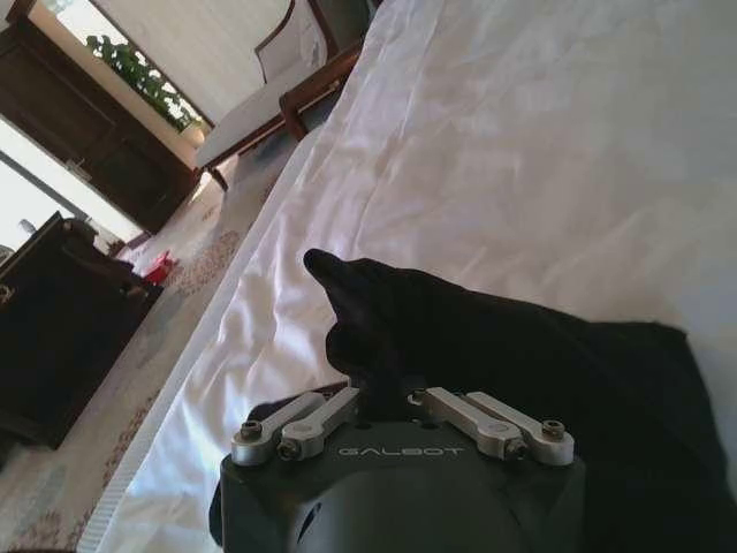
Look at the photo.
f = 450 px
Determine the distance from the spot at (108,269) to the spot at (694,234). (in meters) ~3.44 meters
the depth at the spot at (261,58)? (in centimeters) ~360 centimeters
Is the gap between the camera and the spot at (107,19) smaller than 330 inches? yes
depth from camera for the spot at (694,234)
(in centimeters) ~29 centimeters
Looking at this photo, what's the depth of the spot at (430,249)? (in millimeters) ~433 millimeters
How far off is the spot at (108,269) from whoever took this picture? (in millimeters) ~3105 millimeters
